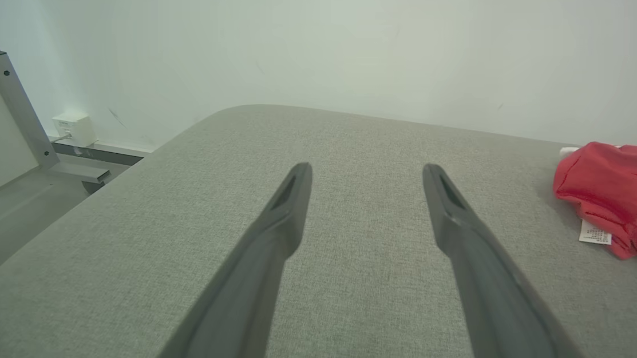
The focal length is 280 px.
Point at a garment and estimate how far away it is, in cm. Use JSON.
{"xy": [627, 184], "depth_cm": 24.6}
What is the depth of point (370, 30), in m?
0.60
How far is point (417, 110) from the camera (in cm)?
67.4
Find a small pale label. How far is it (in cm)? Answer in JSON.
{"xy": [594, 235], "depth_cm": 26.1}
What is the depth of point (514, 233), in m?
0.27
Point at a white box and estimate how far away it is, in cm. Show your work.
Pixel: (72, 122)
Opposite edges: (69, 112), (81, 146)
Span in the image = √((81 - 69)² + (146 - 112)²) = 36 px
True span ≈ 10.5 cm
Distance = focal length × true span / span in the image = 280 × 10.5 / 36 = 81.7 cm
